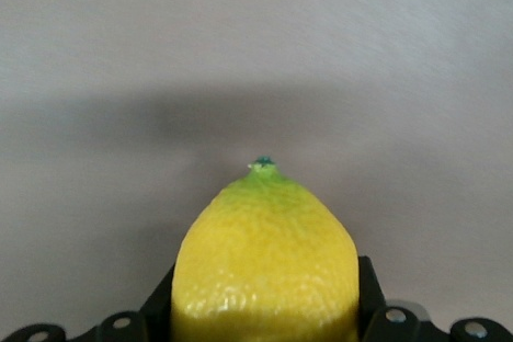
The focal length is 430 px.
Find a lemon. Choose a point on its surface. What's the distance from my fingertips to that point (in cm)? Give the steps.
Where the fingertips would meet: pixel (272, 273), depth ≈ 16.4 cm
Lemon: pixel (265, 286), depth ≈ 10.3 cm
Ahead = object depth - fingertip depth = 10.3 - 16.4 = -6.1 cm
Right of the fingertips ≈ 0.2 cm
Down from the fingertips ≈ -1.9 cm
Total distance = sqrt(ahead^2 + right^2 + down^2) = sqrt((-6.1)^2 + 0.2^2 + (-1.9)^2) = 6.4 cm
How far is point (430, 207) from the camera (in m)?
0.208
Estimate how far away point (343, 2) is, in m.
0.198
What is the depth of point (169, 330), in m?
0.122
